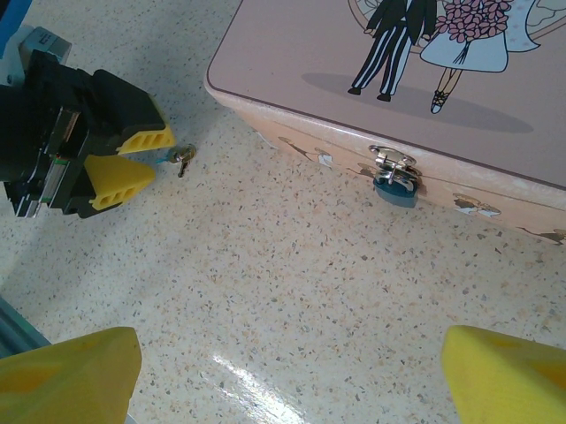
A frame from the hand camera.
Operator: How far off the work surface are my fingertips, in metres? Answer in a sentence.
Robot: The fingertips are 0.14 m off the work surface.
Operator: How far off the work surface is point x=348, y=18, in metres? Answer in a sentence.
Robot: Relative to the work surface, the height of point x=348, y=18 is 0.09 m.
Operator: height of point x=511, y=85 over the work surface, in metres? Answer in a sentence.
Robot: Measured up from the work surface, point x=511, y=85 is at 0.09 m.
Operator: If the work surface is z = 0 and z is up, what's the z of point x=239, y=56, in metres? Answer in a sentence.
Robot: Relative to the work surface, the height of point x=239, y=56 is 0.09 m.
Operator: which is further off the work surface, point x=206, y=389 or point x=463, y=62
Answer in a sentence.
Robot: Of point x=206, y=389 and point x=463, y=62, point x=463, y=62 is higher.
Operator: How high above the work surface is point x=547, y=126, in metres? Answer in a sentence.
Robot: Relative to the work surface, the height of point x=547, y=126 is 0.09 m.
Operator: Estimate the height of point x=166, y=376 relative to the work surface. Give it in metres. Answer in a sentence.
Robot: Point x=166, y=376 is 0.00 m above the work surface.
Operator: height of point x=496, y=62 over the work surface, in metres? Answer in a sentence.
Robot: Relative to the work surface, the height of point x=496, y=62 is 0.09 m.
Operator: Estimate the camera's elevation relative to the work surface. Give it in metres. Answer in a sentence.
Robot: The camera is 0.23 m above the work surface.
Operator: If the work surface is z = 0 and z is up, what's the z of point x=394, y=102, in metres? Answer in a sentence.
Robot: Point x=394, y=102 is 0.08 m above the work surface.
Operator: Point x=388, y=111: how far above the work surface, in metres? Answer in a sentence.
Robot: Point x=388, y=111 is 0.08 m above the work surface.
